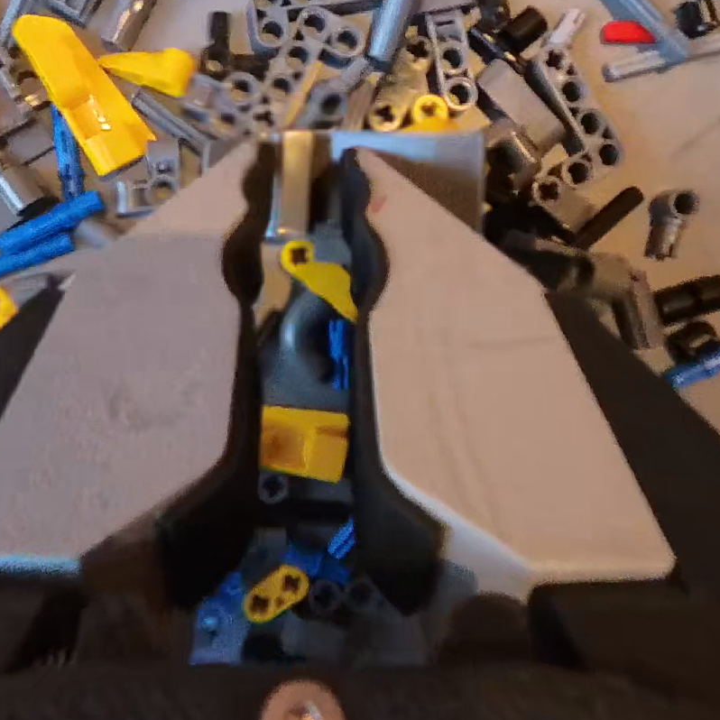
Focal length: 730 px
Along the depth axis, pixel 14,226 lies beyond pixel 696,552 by 77 mm.
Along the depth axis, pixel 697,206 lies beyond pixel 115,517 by 95 mm.
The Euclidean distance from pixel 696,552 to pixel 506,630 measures 20 mm.
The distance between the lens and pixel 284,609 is 171 mm.
